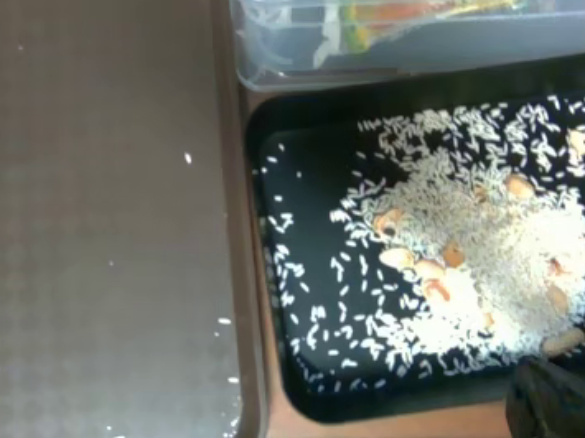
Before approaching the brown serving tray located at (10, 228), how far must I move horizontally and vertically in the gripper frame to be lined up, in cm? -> The gripper should go 14.4 cm left and 8.0 cm down.
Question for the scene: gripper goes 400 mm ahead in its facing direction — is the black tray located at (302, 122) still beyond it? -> No.
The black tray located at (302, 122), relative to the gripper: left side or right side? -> Right, no doubt.
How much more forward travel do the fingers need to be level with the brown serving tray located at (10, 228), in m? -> I'd say 0.233 m.
